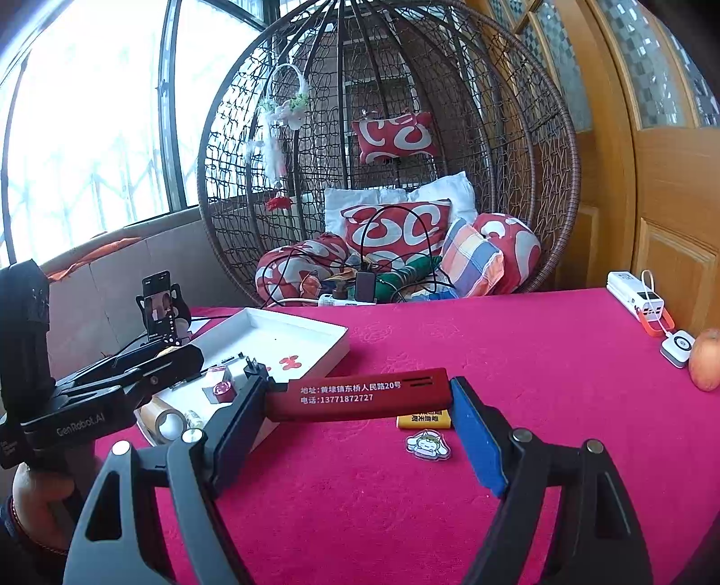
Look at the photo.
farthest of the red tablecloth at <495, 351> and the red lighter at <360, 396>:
red tablecloth
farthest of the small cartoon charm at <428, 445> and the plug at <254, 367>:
plug
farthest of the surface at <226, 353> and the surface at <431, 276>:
surface at <431, 276>
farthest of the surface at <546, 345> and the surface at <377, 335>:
surface at <377, 335>
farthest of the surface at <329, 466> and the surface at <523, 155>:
surface at <523, 155>
